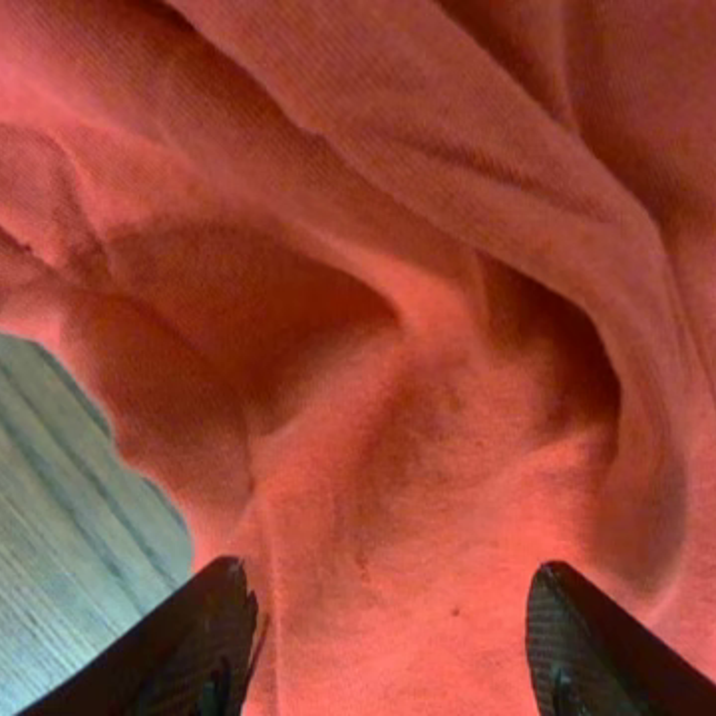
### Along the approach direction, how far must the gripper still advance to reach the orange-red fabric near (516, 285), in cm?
roughly 4.5 cm

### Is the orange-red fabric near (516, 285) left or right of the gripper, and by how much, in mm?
right: 24 mm

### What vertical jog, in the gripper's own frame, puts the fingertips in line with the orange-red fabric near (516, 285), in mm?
up: 33 mm

